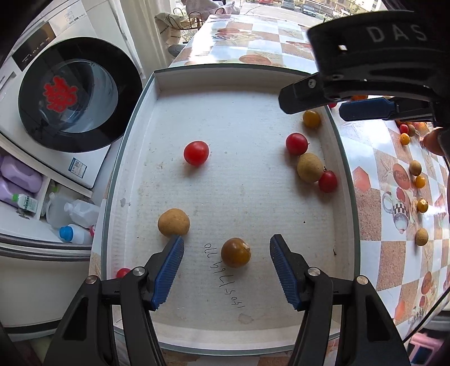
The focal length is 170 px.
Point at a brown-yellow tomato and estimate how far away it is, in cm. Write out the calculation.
Pixel: (235, 252)
Edges: (224, 242), (246, 264)
Size in the image = √((246 − 224)² + (264 − 242)²) = 31 px
Actual size ≈ 2.3 cm
Depth = focal length × actual size ÷ size in the image = 170 × 2.3 ÷ 31 = 12.6 cm
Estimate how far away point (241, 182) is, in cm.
15.6
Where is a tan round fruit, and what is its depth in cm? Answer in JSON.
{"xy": [173, 221], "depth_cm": 12.5}
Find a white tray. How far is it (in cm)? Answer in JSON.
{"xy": [124, 169], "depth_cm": 14.4}
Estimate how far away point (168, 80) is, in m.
0.19
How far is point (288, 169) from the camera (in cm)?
16.0
